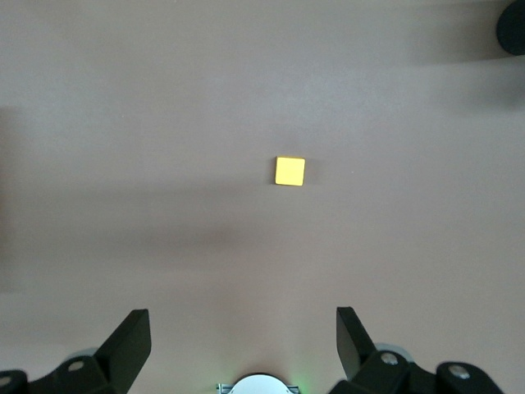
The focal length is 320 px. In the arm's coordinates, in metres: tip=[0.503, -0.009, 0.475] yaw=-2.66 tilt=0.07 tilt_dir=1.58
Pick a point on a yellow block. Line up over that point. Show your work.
Yellow block: at (289, 171)
Spot straight below the gripper: (264, 184)
Offset right in the image ≈ 0.048 m
Offset up in the image ≈ 0.029 m
Image right, in the arm's axes = (cos(yaw), sin(yaw)) = (cos(-2.66), sin(-2.66)) = (-0.886, -0.463)
Image up, in the arm's axes = (-sin(yaw), cos(yaw)) = (0.463, -0.886)
Move = offset right × image right + offset up × image up = 0.048 × (-0.886, -0.463) + 0.029 × (0.463, -0.886) = (-0.029, -0.048) m
Target = tip + move = (0.503, -0.009) + (-0.029, -0.048) = (0.474, -0.057) m
Length of the move = √((-0.029)² + (-0.048)²) = 0.056 m
Lined up before the move (within 0.02 m)? 0.056 ≥ 0.02, so no
